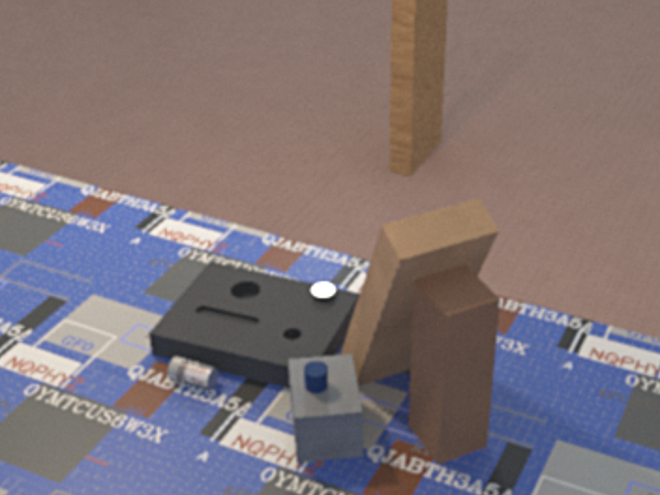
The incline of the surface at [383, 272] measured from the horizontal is 89°.
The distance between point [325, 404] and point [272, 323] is 18.7 centimetres.
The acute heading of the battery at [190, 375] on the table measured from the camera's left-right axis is 25°.
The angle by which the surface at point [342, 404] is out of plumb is 88°.
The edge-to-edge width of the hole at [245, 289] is 3.7 centimetres.
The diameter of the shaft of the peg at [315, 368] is 2.5 centimetres.
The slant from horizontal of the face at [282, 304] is 0°.
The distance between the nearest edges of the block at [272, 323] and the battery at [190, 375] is 1.3 centimetres.
